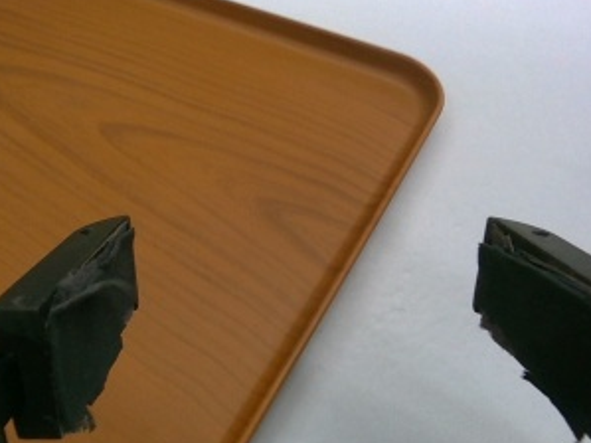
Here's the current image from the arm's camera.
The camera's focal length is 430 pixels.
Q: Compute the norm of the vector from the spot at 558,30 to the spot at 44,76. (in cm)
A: about 31.6 centimeters
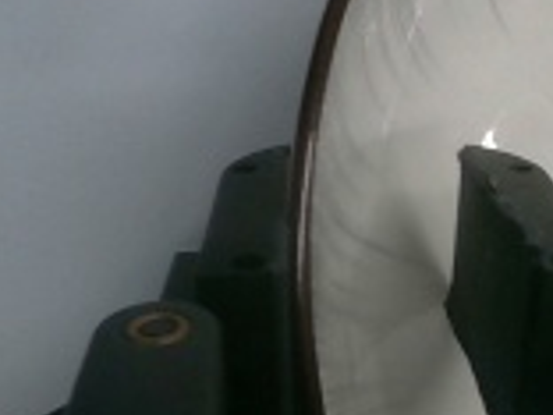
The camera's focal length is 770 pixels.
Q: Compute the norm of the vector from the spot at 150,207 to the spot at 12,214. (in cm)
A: about 1.9 centimeters
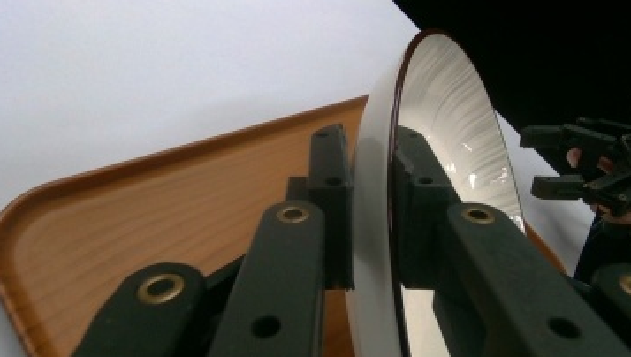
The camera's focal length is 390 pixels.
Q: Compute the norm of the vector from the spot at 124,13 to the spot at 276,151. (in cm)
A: about 16.4 centimeters
